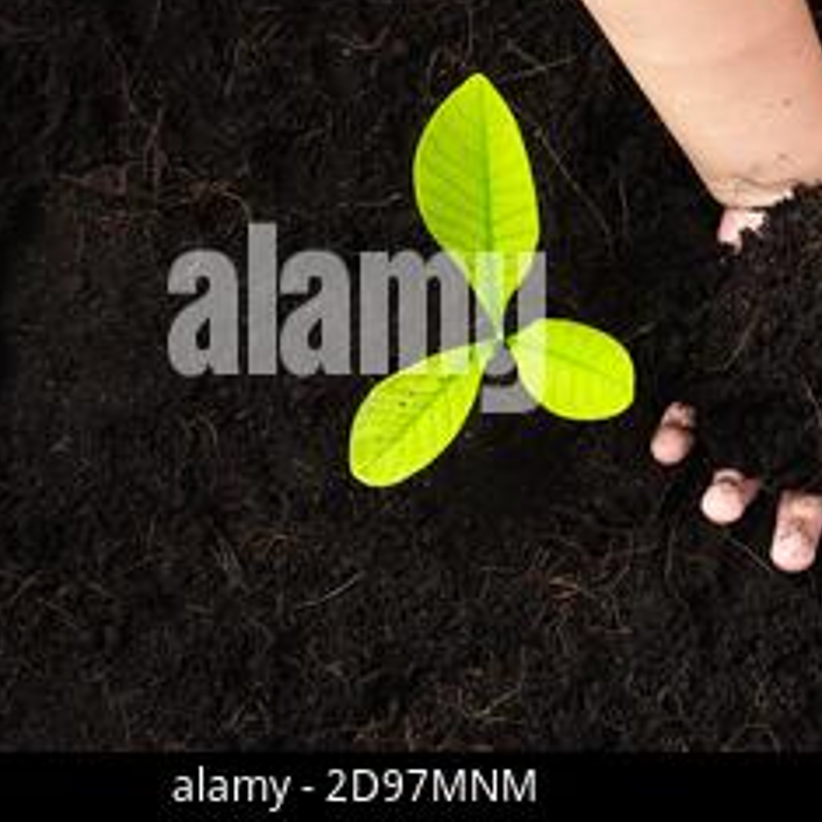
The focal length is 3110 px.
- depth of the spot at (718, 253)
[A] 46.6 centimeters [B] 224.8 centimeters [C] 102.4 centimeters
- C
- Distance of the green leaf @ (480, 190) from the lens?
[A] 96.5 centimeters [B] 192.4 centimeters
- A
- Is the green seedling more than 200 centimeters from where the picture was taken?
[A] No [B] Yes
- A
- Along the viewing direction, how far away is the spot at (788, 152)?
[A] 178.1 centimeters [B] 99.5 centimeters [C] 570.7 centimeters [D] 318.8 centimeters
- B
- Any idea how far the spot at (218, 194) is from the green seedling @ (494, 267)?
[A] 11.9 centimeters [B] 5.5 centimeters
- A
- How far are the green leaf @ (480, 190) and the spot at (718, 253) from each other?
[A] 14.3 centimeters [B] 10.1 centimeters
- B
- distance from camera to the spot at (792, 89)?
[A] 22.8 centimeters [B] 97.8 centimeters [C] 47.2 centimeters [D] 11.0 centimeters
- B
